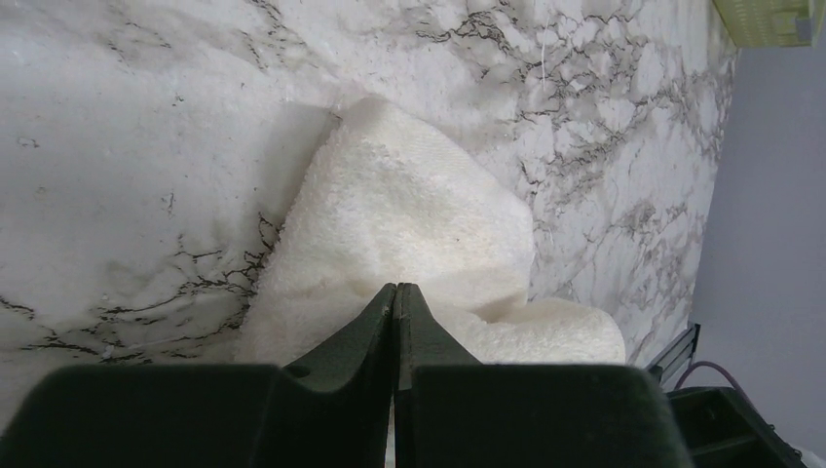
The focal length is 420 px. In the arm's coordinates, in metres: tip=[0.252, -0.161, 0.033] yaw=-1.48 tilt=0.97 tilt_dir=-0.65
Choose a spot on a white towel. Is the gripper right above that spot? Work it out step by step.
White towel: at (405, 216)
Going straight down, the gripper lands at: (350, 275)
Offset right in the image ≈ 0.014 m
Offset up in the image ≈ 0.023 m
Image right, in the arm's axes = (cos(yaw), sin(yaw)) = (cos(-1.48), sin(-1.48)) = (0.091, -0.996)
Image up, in the arm's axes = (-sin(yaw), cos(yaw)) = (0.996, 0.091)
Move = offset right × image right + offset up × image up = 0.014 × (0.091, -0.996) + 0.023 × (0.996, 0.091) = (0.024, -0.012) m
New position = tip + move = (0.252, -0.161) + (0.024, -0.012) = (0.276, -0.173) m
Distance to move = √(0.024² + (-0.012)²) = 0.027 m
Lined up (within 0.02 m)? 0.027 ≥ 0.02, so no
